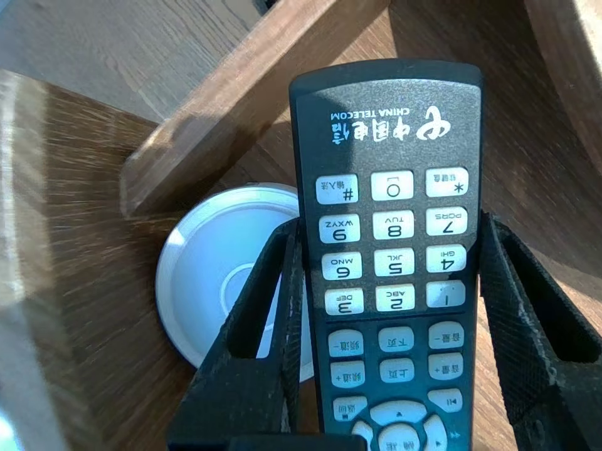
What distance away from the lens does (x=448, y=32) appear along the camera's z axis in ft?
0.606

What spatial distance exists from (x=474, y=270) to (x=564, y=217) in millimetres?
122

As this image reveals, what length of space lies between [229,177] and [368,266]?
116 mm

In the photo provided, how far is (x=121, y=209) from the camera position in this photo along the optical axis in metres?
0.140

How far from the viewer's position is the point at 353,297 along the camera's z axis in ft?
0.346

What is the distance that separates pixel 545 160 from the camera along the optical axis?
188 millimetres

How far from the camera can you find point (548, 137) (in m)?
0.186

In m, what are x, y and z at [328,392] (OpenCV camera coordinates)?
(0.008, 0.046, 0.113)

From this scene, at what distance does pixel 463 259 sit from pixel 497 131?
11.5 cm

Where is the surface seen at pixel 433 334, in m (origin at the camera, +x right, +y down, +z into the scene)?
(0.035, 0.029, 0.106)

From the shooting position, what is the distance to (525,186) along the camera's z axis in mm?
190

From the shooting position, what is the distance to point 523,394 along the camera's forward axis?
0.075 m

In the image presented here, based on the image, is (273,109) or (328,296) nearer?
(328,296)

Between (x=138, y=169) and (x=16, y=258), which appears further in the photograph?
(x=138, y=169)

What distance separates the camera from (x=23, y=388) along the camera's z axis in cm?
10.7

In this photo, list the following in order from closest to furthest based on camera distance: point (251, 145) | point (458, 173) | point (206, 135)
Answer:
point (458, 173) → point (206, 135) → point (251, 145)

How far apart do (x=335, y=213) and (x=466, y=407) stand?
6.7cm

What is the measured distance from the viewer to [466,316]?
4.16 inches

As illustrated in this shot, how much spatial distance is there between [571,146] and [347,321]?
156 millimetres

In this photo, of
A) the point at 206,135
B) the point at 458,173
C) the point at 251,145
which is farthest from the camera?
the point at 251,145

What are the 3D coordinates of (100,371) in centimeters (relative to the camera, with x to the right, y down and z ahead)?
(-5.5, 4.0, 11.6)

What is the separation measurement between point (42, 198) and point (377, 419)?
0.107 meters

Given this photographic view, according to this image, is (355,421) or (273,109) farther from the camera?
(273,109)
